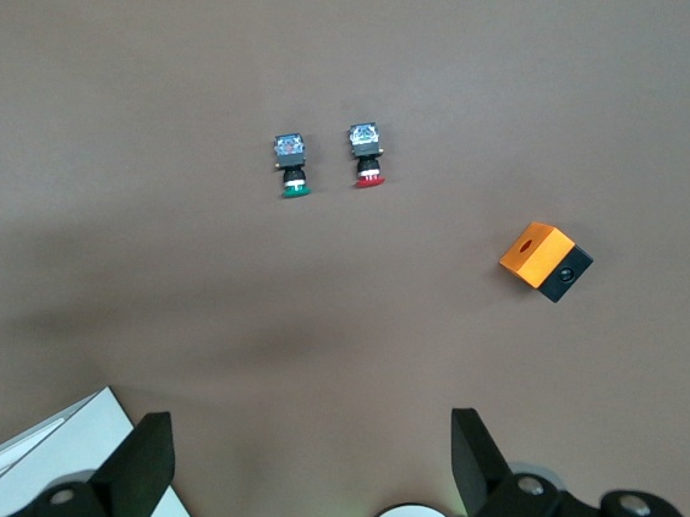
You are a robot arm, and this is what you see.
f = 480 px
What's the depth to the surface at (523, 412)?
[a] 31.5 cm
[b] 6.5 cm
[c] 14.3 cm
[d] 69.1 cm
[d] 69.1 cm
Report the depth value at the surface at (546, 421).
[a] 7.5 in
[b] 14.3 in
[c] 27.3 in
[c] 27.3 in
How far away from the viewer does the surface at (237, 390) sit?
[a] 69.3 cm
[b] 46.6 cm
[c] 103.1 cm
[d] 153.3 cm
[a] 69.3 cm
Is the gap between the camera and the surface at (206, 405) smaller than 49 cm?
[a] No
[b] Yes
[a] No
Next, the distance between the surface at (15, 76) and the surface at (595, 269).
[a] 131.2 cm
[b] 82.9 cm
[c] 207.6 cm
[b] 82.9 cm
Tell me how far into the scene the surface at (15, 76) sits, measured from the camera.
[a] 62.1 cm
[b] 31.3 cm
[a] 62.1 cm
